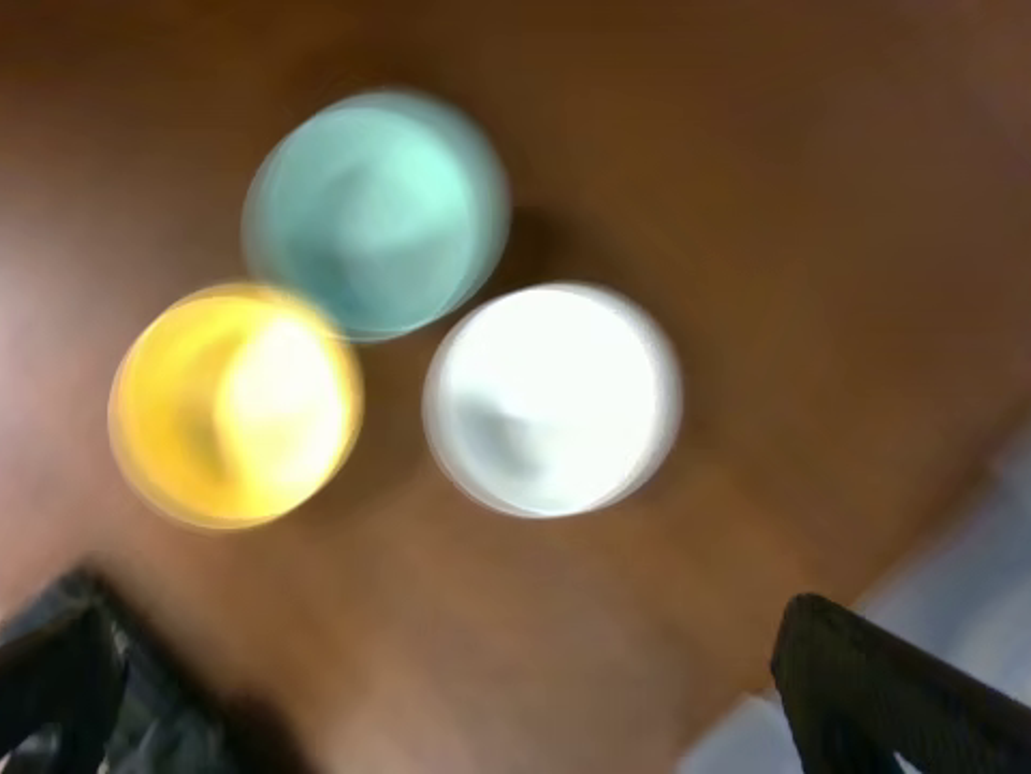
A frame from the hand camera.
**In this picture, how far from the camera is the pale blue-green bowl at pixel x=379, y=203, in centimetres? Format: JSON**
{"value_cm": 41.0}

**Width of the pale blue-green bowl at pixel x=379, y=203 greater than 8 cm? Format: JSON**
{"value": true}

